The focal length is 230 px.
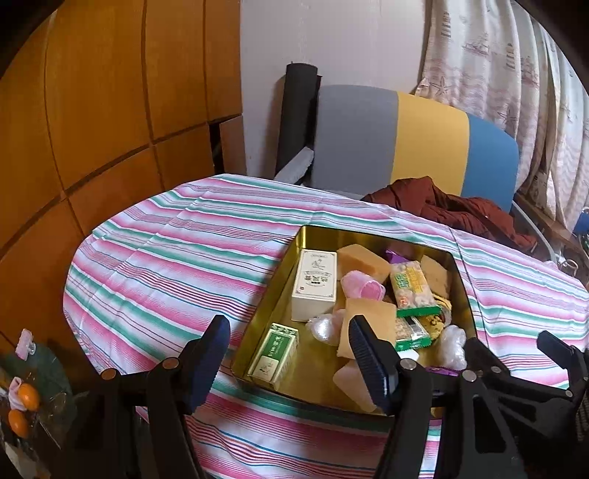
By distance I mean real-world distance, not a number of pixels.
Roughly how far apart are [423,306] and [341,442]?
0.587ft

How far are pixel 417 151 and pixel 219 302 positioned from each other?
0.99m

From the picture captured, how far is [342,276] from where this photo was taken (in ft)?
1.03

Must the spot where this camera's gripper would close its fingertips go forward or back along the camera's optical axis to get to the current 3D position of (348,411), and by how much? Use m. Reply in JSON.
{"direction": "forward", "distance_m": 0.029}

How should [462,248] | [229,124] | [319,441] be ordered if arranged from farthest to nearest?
[229,124] → [462,248] → [319,441]

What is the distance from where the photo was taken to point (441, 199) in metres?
0.59

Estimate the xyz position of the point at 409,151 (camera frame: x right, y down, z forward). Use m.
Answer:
(0.529, -0.468, 0.823)

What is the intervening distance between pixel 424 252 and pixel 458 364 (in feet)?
0.65

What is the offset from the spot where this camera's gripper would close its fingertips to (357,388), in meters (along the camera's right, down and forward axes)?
(0.066, 0.092, 0.057)

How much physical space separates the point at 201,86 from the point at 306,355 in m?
1.08

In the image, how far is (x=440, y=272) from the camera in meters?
0.30

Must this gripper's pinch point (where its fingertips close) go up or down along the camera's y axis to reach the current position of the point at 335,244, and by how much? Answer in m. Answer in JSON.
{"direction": "up", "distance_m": 0.056}

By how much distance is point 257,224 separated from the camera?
467 mm

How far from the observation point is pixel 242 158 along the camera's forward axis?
1317 mm

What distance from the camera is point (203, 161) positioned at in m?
0.94

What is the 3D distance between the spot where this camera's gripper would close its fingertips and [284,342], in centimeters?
11.5

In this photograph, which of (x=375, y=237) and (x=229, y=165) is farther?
(x=229, y=165)

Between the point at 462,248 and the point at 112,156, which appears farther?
the point at 112,156

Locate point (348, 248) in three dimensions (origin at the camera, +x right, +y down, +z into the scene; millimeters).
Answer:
(88, -13, 331)

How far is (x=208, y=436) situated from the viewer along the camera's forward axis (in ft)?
0.56

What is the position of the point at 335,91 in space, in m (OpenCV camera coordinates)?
(0.214, -0.768, 0.826)

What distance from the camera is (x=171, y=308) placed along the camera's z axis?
0.986 ft

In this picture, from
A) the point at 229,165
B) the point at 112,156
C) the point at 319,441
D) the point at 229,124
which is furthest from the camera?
the point at 229,165

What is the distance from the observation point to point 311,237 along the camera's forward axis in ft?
1.25

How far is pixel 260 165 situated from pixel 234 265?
1.19m

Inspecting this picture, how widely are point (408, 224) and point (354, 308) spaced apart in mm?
345

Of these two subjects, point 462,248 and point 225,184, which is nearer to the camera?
point 462,248
